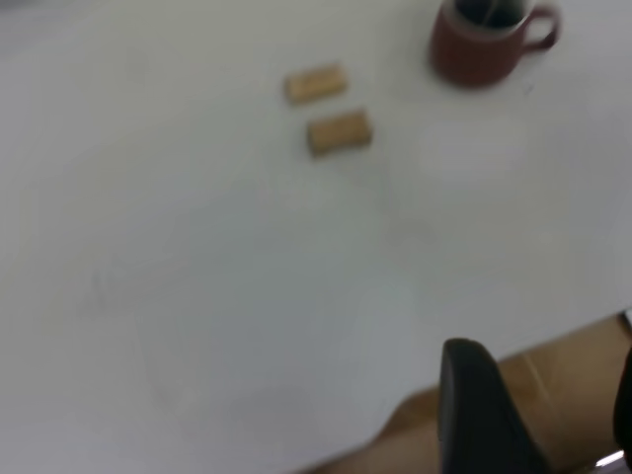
Question: Camera-to-pixel (70, 161) range? No need to be exact. Tell me briefly.
Answer: Pixel (70, 161) sits about 0.60 m away.

Question: how far between the red cup located at (485, 50) and pixel (566, 330)
No need to be exact. Tell me briefly.
Answer: Roughly 0.26 m.

Question: For pixel (566, 330) and pixel (572, 93), which is farther from the camera? Tell me briefly.
Answer: Pixel (572, 93).

Question: Report the depth value at the red cup located at (485, 50). No need to be exact. Tell me briefly.
Answer: Its depth is about 0.56 m.

Question: Estimate depth: pixel (286, 340). No need to be exact. Tell me briefly.
Answer: Approximately 0.54 m.

Question: Find the real distance, not the image one, between pixel (70, 161) and pixel (255, 146). No need to be exact. Tell me briefly.
Answer: I'd say 0.18 m.

